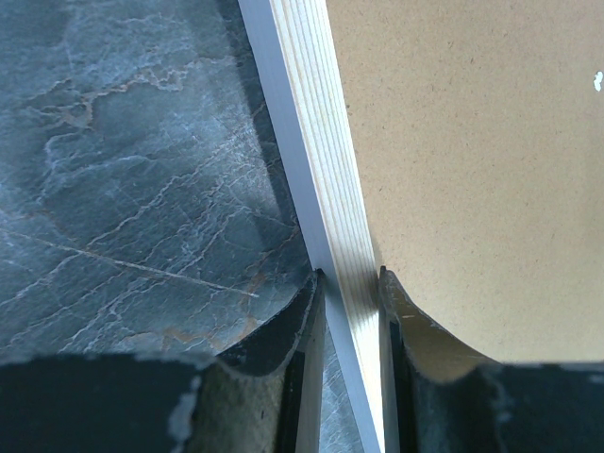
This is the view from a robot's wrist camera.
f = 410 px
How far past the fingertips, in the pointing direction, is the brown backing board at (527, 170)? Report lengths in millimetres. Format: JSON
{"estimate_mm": 65}
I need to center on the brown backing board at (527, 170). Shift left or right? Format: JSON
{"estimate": "right"}
